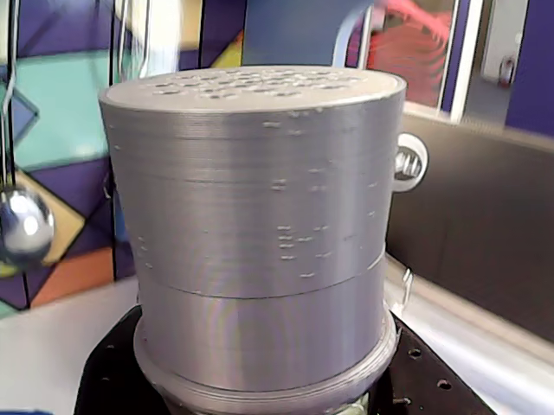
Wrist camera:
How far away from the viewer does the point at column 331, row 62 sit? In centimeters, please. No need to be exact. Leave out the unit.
37
